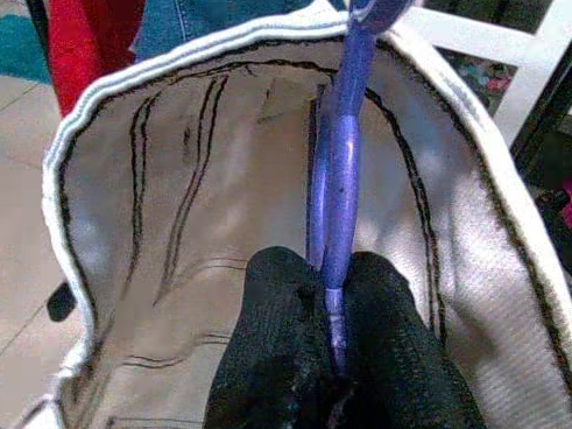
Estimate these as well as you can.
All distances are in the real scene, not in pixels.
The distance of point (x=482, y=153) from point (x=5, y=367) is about 36.5 inches.
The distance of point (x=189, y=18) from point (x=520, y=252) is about 14.6 inches.
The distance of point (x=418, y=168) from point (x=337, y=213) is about 1.0 inches.
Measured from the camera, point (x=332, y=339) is 2.8 inches away.
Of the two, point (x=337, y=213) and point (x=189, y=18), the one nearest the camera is point (x=337, y=213).
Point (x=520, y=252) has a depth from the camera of 2.9 inches.
